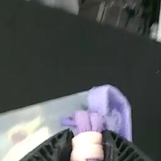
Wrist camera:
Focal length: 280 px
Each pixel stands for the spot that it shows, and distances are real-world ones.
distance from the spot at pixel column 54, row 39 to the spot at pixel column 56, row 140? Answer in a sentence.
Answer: The direct distance between the spot at pixel column 54, row 39 and the spot at pixel column 56, row 140 works out to 22.6cm.
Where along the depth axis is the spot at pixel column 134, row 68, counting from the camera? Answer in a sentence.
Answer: In this image, the depth of the spot at pixel column 134, row 68 is roughly 33.5cm.
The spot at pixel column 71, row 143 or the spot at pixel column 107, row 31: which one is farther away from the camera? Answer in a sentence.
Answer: Given the spot at pixel column 71, row 143 and the spot at pixel column 107, row 31, the farther one from the lens is the spot at pixel column 107, row 31.
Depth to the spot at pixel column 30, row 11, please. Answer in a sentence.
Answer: The spot at pixel column 30, row 11 has a depth from the camera of 34.3cm.
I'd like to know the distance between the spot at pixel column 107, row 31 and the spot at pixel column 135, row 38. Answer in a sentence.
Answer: distance from the spot at pixel column 107, row 31 to the spot at pixel column 135, row 38 is roughly 3.7cm
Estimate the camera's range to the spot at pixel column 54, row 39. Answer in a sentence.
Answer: From where the picture was taken, the spot at pixel column 54, row 39 is about 33.5cm away.
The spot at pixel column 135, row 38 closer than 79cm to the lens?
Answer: Yes
